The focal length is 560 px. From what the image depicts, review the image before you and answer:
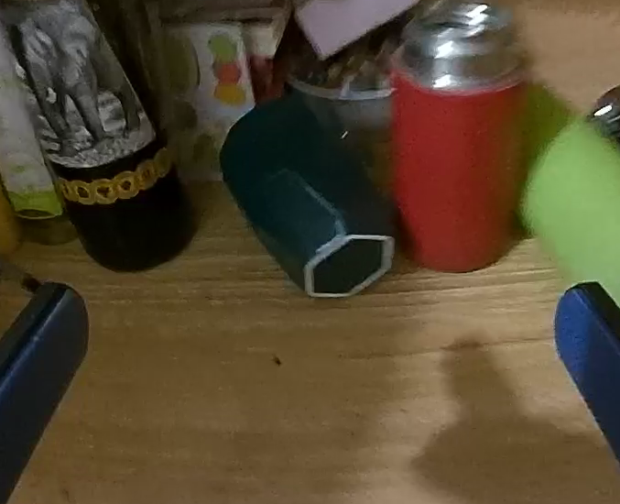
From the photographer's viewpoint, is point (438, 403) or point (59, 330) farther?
point (438, 403)

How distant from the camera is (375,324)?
0.884 feet

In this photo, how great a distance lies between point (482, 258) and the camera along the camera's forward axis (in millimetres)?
278

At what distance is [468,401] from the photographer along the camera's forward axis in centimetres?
23.2

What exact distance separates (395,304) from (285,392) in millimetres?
71

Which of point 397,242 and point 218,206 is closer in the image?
point 397,242

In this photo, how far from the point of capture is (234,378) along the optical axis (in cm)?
25.5

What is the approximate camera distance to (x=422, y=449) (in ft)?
0.720

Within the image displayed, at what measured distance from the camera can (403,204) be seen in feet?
0.898

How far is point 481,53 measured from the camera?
21.1 centimetres

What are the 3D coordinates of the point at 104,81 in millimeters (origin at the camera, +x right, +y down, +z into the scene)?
(-92, -72, 228)

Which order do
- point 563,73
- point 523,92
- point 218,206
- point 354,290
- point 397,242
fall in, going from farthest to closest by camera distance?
point 563,73
point 218,206
point 397,242
point 354,290
point 523,92

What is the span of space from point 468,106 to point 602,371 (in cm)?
15.1

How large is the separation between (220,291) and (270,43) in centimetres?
14.0

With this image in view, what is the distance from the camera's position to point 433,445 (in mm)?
220

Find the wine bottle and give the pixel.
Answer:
(76, 49)

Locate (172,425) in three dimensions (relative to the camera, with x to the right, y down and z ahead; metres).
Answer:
(-0.060, 0.079, 0.238)

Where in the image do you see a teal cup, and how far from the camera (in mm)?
(314, 205), 253 mm

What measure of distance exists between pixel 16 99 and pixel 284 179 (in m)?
0.147
